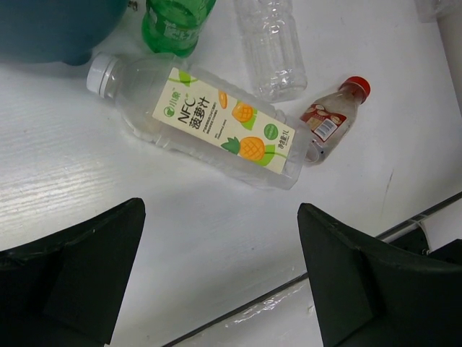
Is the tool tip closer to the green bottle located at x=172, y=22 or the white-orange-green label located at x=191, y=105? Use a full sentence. In the comparison of the green bottle located at x=172, y=22 and the white-orange-green label located at x=191, y=105, the gripper's nearest is the white-orange-green label.
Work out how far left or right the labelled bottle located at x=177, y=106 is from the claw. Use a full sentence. Taken left-right from the claw, the labelled bottle located at x=177, y=106 is located 0.044m left.
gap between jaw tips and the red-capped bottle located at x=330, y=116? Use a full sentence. Right now, the red-capped bottle located at x=330, y=116 is 0.269m from the gripper tips.
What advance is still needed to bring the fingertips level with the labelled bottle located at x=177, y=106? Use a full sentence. Along the tool axis, the labelled bottle located at x=177, y=106 sits beyond the tool tip by 0.129m.
